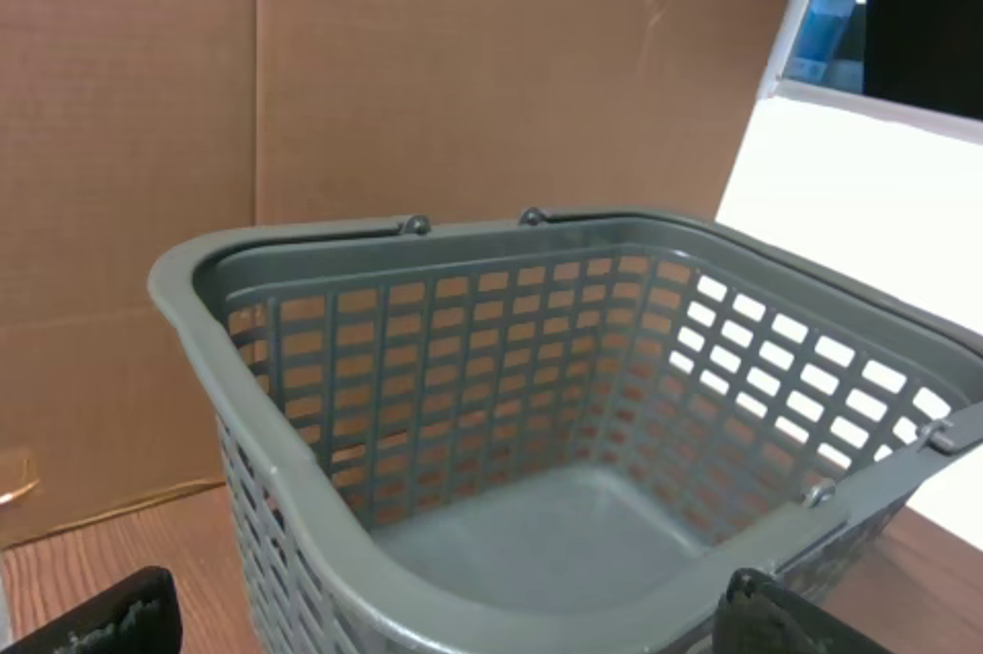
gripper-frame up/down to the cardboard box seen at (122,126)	Up: 1 inch
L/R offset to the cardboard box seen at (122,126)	Left: 8 inches
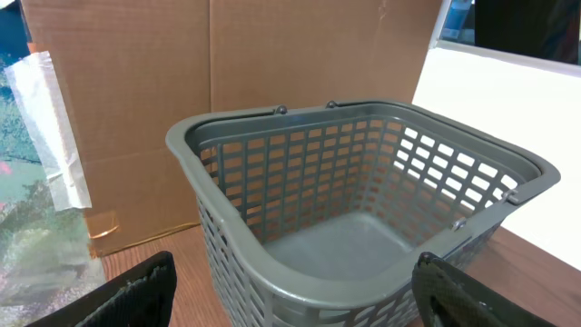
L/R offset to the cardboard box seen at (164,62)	Left: 7 inches
